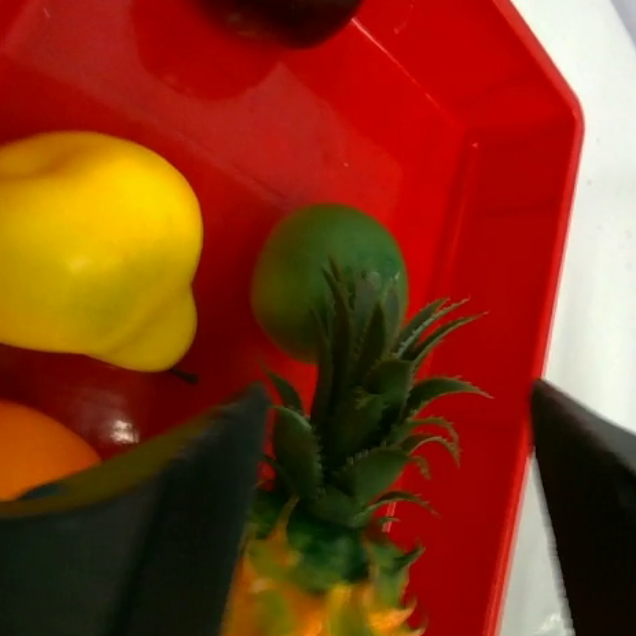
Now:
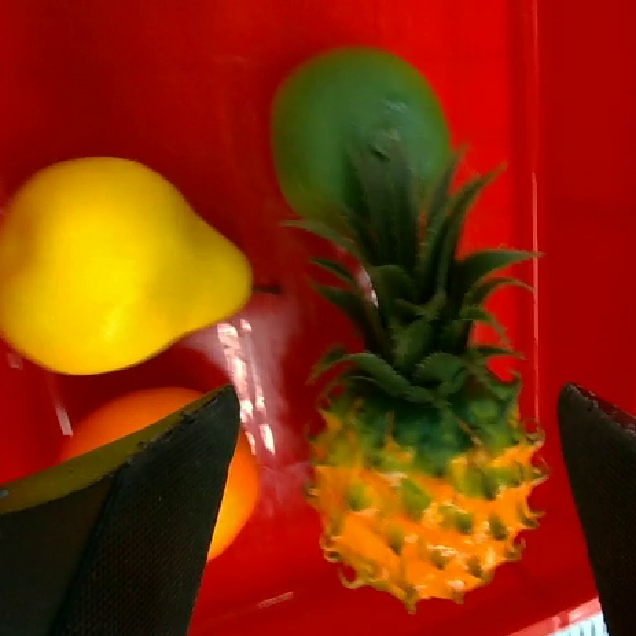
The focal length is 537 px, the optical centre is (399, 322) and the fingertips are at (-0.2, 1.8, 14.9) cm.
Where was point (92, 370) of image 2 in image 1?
out of view
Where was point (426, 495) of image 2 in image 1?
[287, 621]
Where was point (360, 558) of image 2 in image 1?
out of view
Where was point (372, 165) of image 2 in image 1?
[361, 284]
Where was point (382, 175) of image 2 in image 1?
[367, 293]
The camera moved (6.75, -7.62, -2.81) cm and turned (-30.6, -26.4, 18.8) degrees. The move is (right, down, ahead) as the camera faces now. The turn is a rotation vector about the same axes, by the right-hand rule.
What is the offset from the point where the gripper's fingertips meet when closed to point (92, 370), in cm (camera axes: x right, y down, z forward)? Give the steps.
In image 1: out of view, so can't triangulate
Estimated depth ≈ 18.6 cm
Right of the camera = (x - centre x) · depth / focal length = (92 - 399) · 18.6 / 537 = -10.6 cm
Down from the camera = (y - centre y) · depth / focal length = (370 - 322) · 18.6 / 537 = 1.7 cm
From the fingertips = (right, down, depth) - fingertips = (-10.6, 1.7, 18.6) - (-0.2, 1.8, 14.9) = (-10.4, -0.1, 3.7) cm
Would the fingertips close on that exact spot? no
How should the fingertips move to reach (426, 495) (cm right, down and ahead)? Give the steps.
In image 1: (287, 621)
Lens distortion: small
With the camera's turn undone = (287, 621) rotated by (30.6, 26.4, -18.8) degrees = (588, 291)
Parallax in y = 291 - 495 = -204 px
Pixels from centre = 291 - 322 = -31 px
Depth = (focal length · move down - pixels from centre · move ahead) / parallax = (537 · (-7.62) - (-31) · (-2.81)) / (-204) = (-4091.94 - 87.11) / (-204) = -4179.05 / (-204) = 20.5 cm
Right of the camera = (x - centre x) · depth / focal length = (426 - 399) · 20.5 / 537 = 1.0 cm
Down from the camera = (y - centre y) · depth / focal length = (495 - 322) · 20.5 / 537 = 6.6 cm
From the fingertips = (right, down, depth) - fingertips = (1.0, 6.6, 20.5) - (-0.2, 1.8, 14.9) = (1.2, 4.8, 5.6) cm
Would the fingertips close on that exact spot? no
